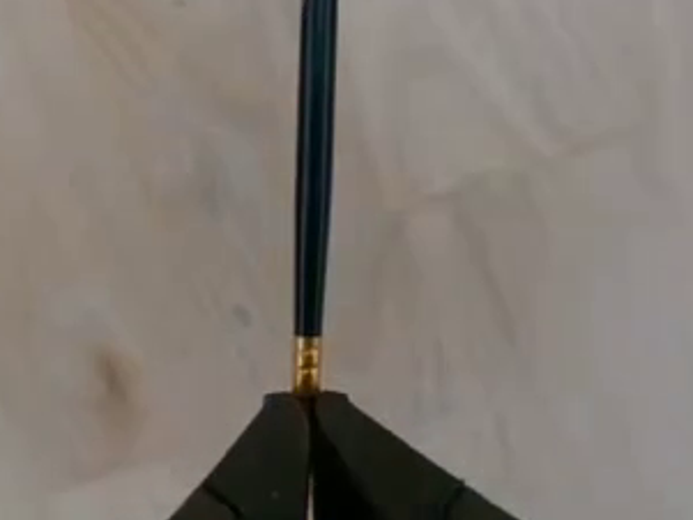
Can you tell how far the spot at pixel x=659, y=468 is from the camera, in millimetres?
168 millimetres
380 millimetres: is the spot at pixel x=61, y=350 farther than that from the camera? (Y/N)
N
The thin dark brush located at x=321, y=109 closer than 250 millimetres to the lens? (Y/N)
Y
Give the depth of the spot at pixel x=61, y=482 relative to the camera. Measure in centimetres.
16 centimetres
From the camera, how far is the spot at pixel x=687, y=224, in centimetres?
16 centimetres
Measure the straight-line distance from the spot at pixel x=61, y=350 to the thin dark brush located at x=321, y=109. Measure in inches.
3 inches
